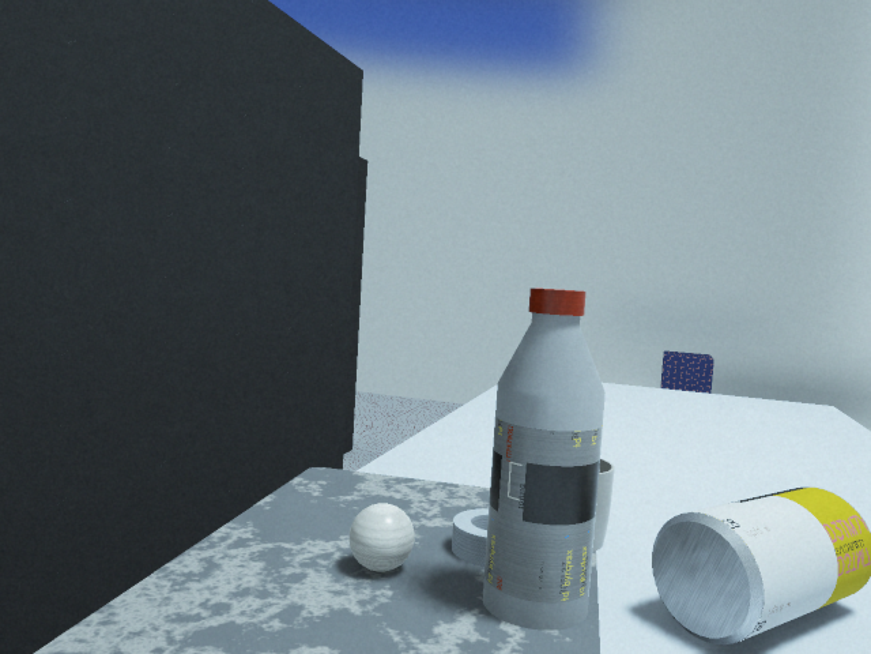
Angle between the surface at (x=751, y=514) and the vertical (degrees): 78°
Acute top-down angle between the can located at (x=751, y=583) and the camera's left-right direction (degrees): 34°
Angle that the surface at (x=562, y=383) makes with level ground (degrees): 65°
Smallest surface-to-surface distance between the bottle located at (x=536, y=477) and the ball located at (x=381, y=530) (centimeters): 4.7cm
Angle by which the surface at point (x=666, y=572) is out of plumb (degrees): 0°
